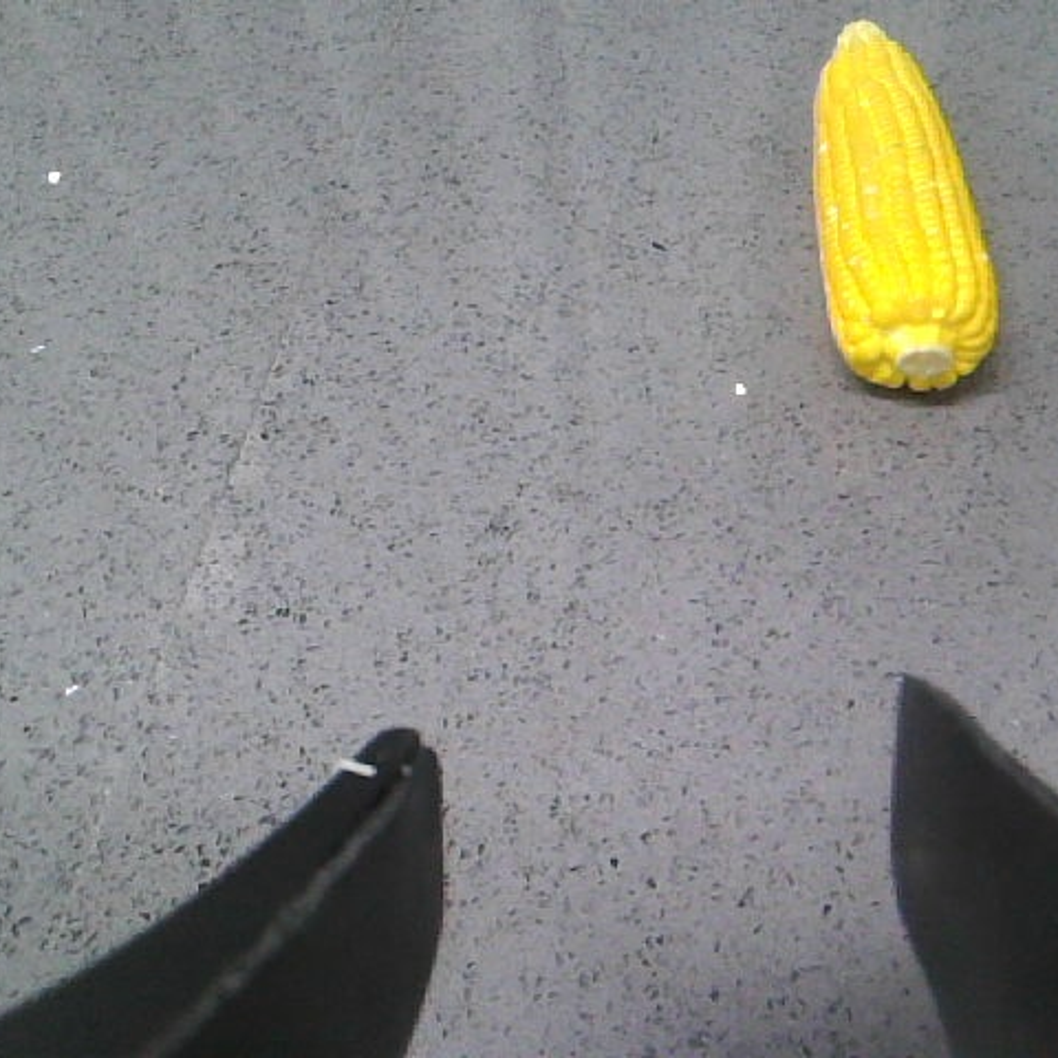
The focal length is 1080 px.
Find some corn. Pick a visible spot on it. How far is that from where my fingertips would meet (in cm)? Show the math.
Where the fingertips would meet: pixel (680, 801), depth ~ 11.7 cm
Corn: pixel (900, 212), depth ~ 33.9 cm
Ahead = object depth - fingertip depth = 33.9 - 11.7 = 22.2 cm
Right of the fingertips ~ 7.4 cm
Down from the fingertips ~ -12.2 cm
Straight-line distance = sqrt(ahead**2 + right**2 + down**2) = sqrt(22.2**2 + 7.4**2 + (-12.2)**2) = 26.4 cm
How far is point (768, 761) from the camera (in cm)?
28.0
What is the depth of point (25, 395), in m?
0.349
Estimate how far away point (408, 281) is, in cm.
38.4
